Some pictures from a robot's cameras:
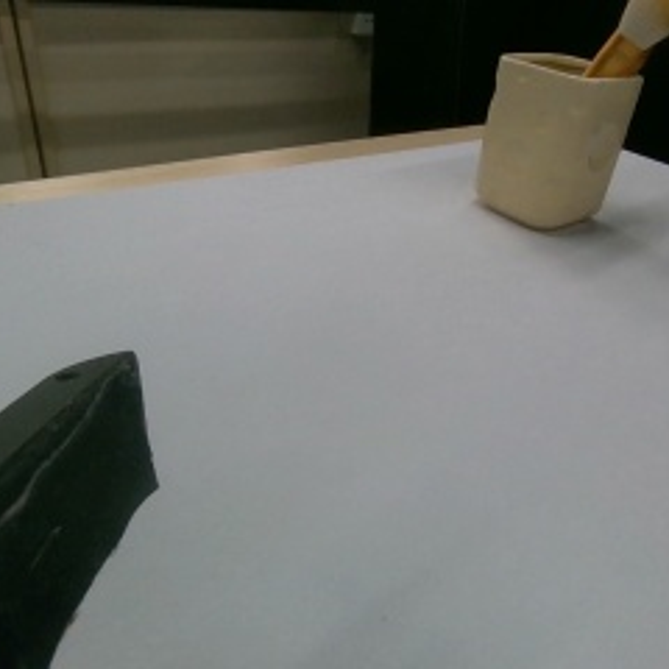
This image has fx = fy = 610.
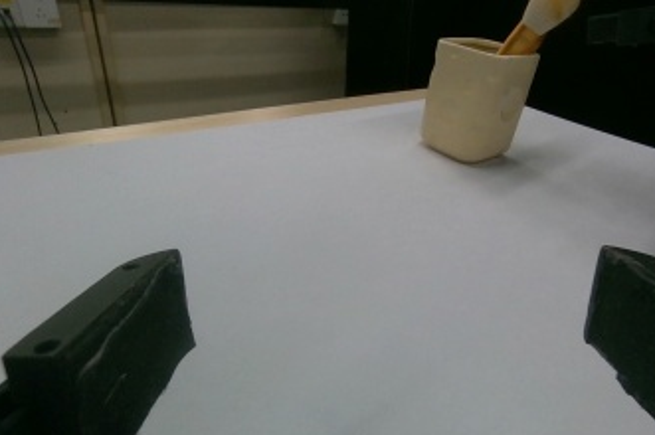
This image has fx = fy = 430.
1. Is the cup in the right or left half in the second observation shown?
right
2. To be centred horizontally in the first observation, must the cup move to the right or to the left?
left
